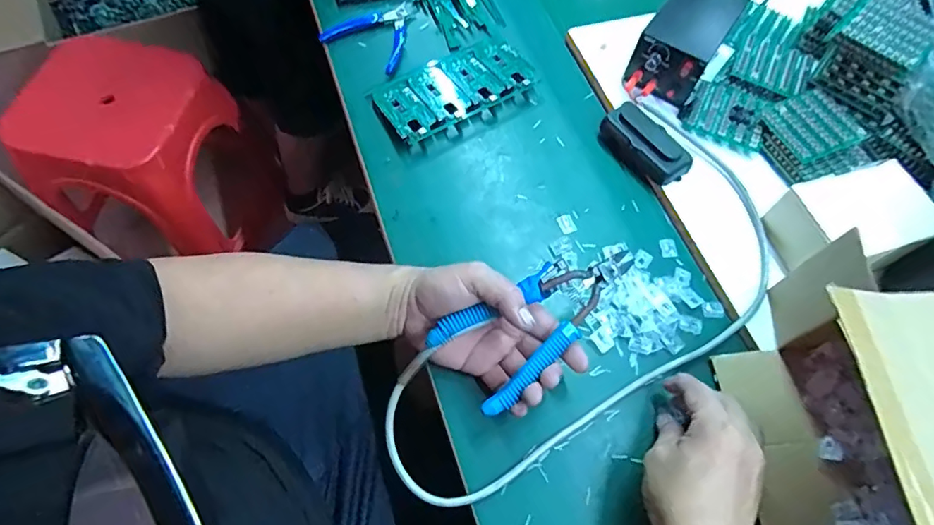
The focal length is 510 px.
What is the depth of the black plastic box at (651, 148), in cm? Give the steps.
Endpoints: (607, 113), (681, 178)
Physical size ~ 11.1 cm
Apparent size = sqrt((681 - 607)**2 + (178 - 113)**2) = 98 px
Depth = focal length * physical size / apparent size = 510 * 11.1 / 98 = 57.8 cm
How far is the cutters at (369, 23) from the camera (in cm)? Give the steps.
Endpoints: (320, 33), (396, 71)
Physical size ~ 11.0 cm
Apparent size = sqrt((396 - 320)**2 + (71 - 33)**2) = 85 px
Depth = focal length * physical size / apparent size = 510 * 11.0 / 85 = 66.0 cm
